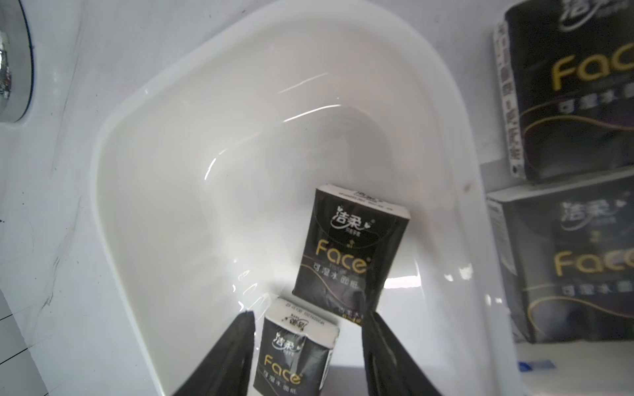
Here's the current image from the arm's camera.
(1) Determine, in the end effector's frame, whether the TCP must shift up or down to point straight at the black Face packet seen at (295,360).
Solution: Down
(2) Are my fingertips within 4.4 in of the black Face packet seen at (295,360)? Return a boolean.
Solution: True
